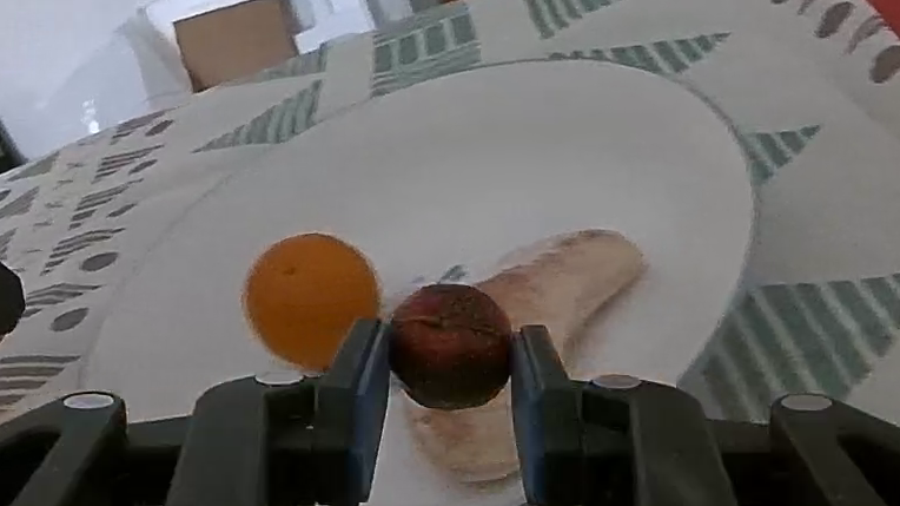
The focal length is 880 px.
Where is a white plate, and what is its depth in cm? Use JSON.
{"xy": [447, 173], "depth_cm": 31.5}
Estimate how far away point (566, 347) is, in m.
0.231
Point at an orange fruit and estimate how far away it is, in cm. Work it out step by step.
Position in the image: (310, 286)
Endpoints: (264, 343), (355, 249)
Size in pixels = sqrt((355 - 264)^2 + (343 - 249)^2) = 131 px
Physical size ≈ 4.0 cm
Depth = focal length * physical size / size in pixels = 880 * 4.0 / 131 = 26.9 cm
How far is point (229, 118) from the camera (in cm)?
47.9
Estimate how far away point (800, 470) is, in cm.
7.6
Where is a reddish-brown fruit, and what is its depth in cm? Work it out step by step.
Position in the image: (447, 333)
Endpoints: (451, 284), (451, 409)
Size in pixels = 409 - 284 = 125 px
Physical size ≈ 1.9 cm
Depth = focal length * physical size / size in pixels = 880 * 1.9 / 125 = 13.4 cm
